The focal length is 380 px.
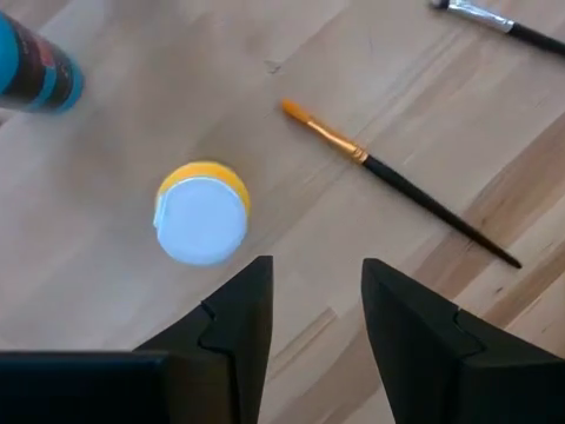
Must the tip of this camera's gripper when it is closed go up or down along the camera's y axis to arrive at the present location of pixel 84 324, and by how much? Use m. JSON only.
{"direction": "down", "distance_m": 0.042}

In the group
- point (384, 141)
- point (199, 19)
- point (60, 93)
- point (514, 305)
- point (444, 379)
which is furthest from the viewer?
point (514, 305)

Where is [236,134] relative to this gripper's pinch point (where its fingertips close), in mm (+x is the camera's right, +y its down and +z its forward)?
(-36, -61, 97)

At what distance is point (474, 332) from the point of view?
0.06 m

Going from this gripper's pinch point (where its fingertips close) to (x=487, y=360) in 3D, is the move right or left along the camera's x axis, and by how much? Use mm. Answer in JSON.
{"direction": "right", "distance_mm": 19}

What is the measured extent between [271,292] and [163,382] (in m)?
0.06

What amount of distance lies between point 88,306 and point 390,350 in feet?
0.59

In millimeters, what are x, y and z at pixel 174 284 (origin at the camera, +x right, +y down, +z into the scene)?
(-60, 41, 214)

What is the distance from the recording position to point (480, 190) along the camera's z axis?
23.4 centimetres

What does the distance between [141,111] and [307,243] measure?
0.12 meters

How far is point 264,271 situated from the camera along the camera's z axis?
9.5cm

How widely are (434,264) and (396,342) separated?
6.79 inches

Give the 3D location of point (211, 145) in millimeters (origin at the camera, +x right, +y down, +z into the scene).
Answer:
(-38, -36, 205)

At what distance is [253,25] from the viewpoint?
19.8 centimetres

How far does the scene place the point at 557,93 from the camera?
232 mm

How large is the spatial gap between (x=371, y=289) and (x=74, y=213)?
0.17 metres

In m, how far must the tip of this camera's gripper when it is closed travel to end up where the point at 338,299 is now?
0.13

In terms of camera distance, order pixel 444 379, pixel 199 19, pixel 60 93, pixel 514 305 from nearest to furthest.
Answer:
pixel 444 379
pixel 60 93
pixel 199 19
pixel 514 305

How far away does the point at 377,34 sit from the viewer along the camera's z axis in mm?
209

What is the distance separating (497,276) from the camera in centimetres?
24.6

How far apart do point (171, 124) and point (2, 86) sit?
3.17 inches

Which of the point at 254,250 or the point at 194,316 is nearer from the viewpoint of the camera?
the point at 194,316

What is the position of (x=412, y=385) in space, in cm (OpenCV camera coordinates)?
(2.6, 3.4, 7.4)

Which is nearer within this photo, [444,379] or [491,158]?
[444,379]

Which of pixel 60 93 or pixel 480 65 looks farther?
pixel 480 65

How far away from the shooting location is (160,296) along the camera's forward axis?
0.701 feet

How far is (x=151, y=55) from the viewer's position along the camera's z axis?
19.3cm
